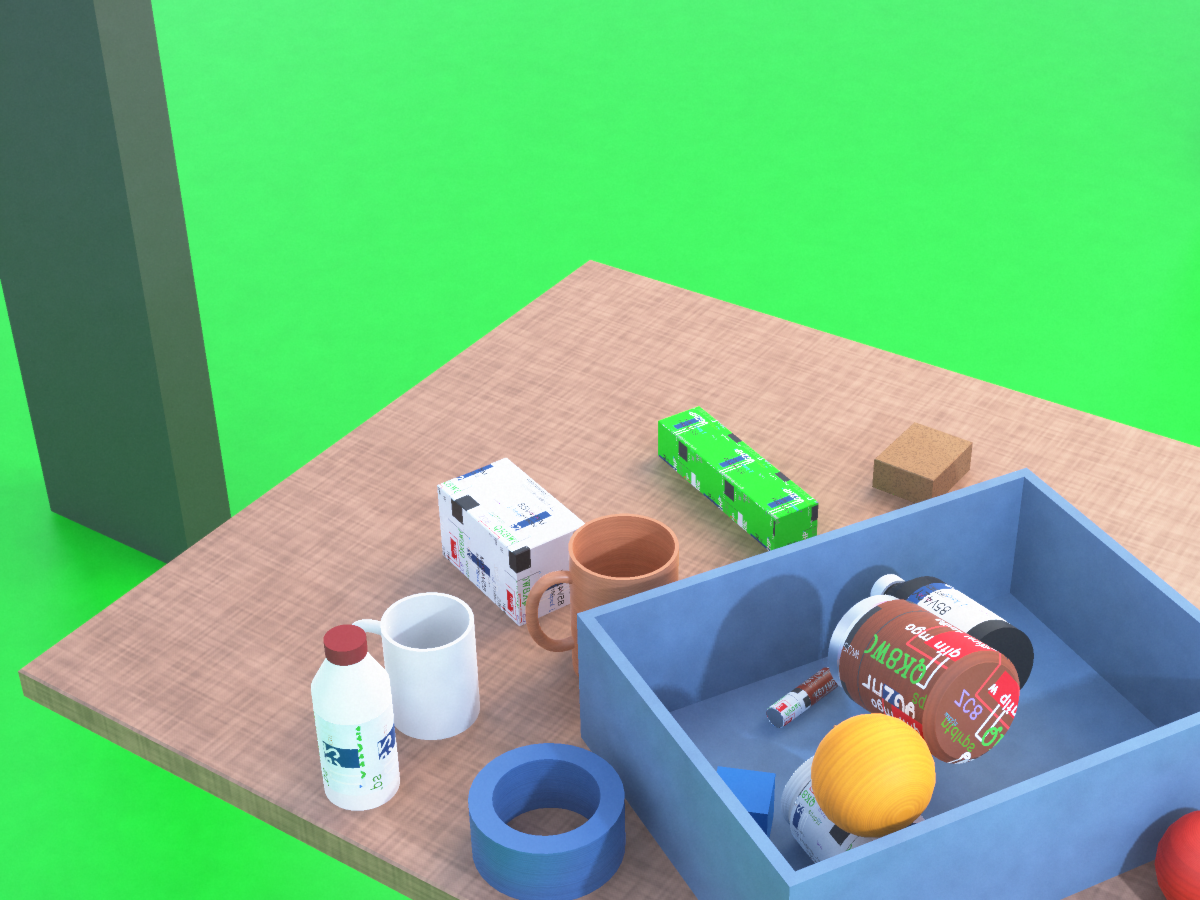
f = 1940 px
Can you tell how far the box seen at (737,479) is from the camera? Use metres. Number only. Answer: 1.69
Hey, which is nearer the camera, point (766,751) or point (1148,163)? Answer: point (766,751)
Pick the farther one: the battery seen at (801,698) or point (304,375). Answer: point (304,375)
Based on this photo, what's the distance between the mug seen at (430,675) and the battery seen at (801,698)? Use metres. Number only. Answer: 0.28
